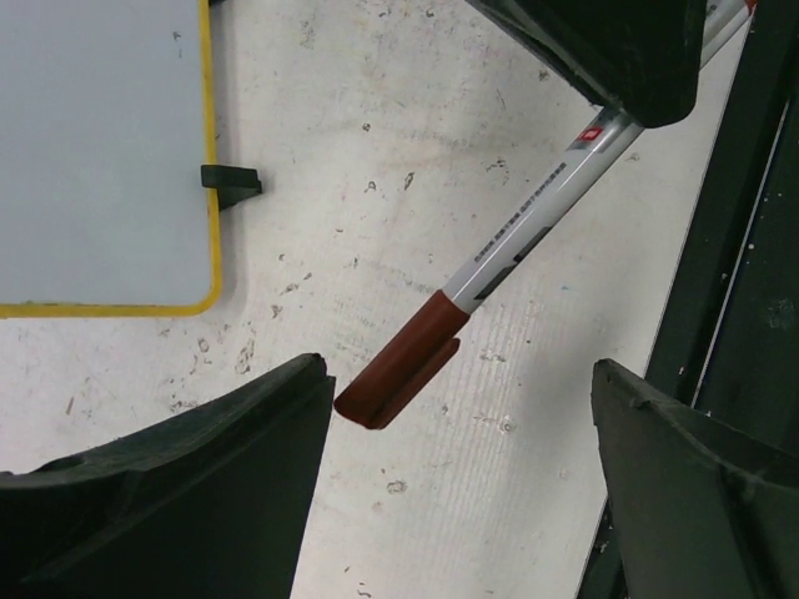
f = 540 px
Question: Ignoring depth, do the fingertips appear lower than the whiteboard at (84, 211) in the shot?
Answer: yes

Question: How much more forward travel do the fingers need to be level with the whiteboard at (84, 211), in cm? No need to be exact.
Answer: 12 cm

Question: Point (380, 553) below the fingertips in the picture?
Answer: yes

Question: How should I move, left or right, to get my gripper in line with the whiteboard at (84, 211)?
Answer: left

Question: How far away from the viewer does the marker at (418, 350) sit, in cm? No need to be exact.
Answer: 13 cm

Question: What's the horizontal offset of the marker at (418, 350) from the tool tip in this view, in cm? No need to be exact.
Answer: left 1 cm

